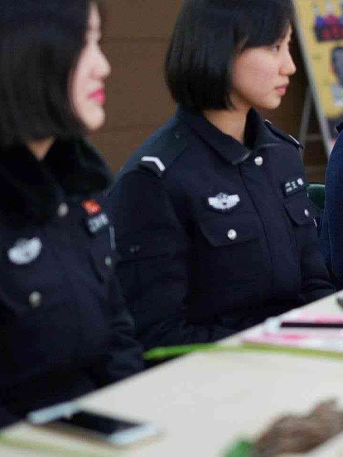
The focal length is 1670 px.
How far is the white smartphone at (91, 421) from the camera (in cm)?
188.7
